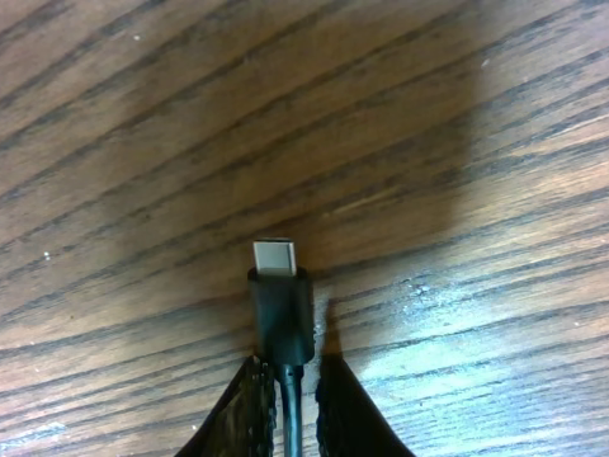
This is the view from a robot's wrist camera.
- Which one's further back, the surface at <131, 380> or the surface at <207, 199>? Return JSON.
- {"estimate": "surface at <131, 380>"}
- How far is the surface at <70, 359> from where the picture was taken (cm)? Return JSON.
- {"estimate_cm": 10.0}
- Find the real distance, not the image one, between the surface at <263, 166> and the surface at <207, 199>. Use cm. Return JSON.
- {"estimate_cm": 1.3}
